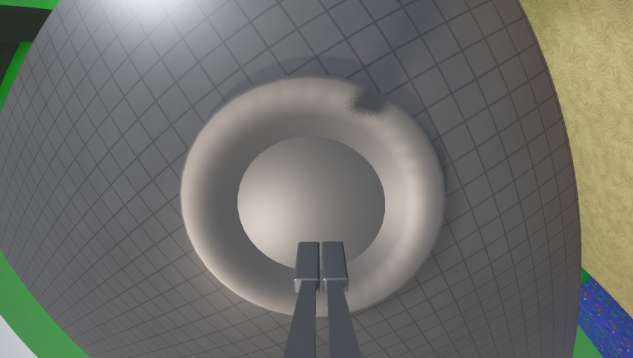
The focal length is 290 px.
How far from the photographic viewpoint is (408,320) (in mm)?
283

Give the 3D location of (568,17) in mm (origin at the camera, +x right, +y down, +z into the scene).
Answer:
(437, -280, 305)

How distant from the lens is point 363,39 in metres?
0.193

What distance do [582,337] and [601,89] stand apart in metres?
2.417

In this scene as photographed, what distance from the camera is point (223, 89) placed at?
20.8 centimetres

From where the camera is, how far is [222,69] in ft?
0.666

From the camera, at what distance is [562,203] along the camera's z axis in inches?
9.08

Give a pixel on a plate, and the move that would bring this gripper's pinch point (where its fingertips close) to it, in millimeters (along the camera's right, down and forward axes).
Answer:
(311,189), offset (-6, -24, 95)

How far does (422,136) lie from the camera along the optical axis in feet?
0.638

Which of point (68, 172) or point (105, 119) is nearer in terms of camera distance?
point (105, 119)

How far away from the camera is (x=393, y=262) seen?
240 mm

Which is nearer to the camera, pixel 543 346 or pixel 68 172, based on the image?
pixel 68 172

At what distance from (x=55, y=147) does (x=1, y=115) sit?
14.5 cm

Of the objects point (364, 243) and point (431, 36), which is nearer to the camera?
point (431, 36)

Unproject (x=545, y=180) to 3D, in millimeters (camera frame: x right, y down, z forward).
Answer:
(227, 2, 223)

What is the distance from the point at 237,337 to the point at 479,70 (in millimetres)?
374

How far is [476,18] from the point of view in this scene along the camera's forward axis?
0.180 meters

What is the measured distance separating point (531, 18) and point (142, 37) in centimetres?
65.0
